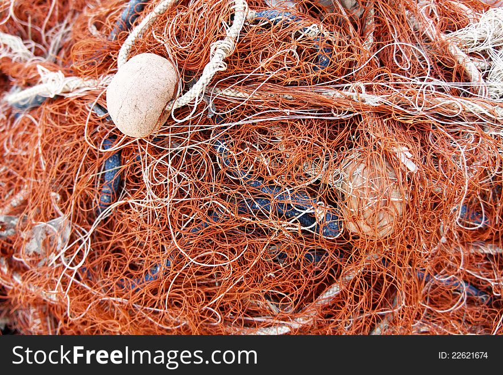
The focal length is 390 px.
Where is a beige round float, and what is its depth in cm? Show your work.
Location: (370, 196)
Edges: (362, 154), (377, 237)
Apparent span = √((377 - 362)² + (237 - 154)²) = 84 px
Physical span ≈ 9.5 cm
Distance from the camera = focal length · physical span / apparent span = 390 · 9.5 / 84 = 44.1 cm
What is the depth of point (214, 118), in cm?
45.9
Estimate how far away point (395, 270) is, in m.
0.474
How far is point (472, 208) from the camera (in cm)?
49.9
